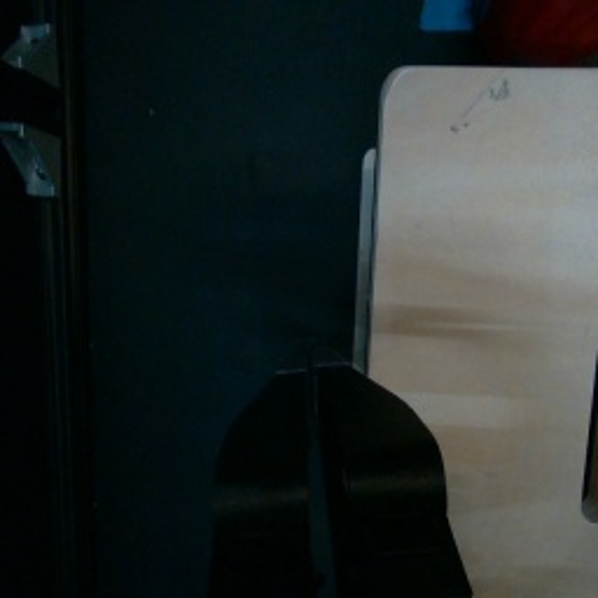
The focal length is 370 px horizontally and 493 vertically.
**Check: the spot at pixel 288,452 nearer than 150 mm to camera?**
yep

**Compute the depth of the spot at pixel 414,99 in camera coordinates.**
115 mm

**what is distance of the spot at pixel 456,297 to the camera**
117 mm

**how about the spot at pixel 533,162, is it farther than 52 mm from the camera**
yep

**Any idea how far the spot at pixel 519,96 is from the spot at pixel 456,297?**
50 mm

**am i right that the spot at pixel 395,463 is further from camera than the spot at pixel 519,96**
nope

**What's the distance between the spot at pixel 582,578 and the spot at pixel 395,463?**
101 mm

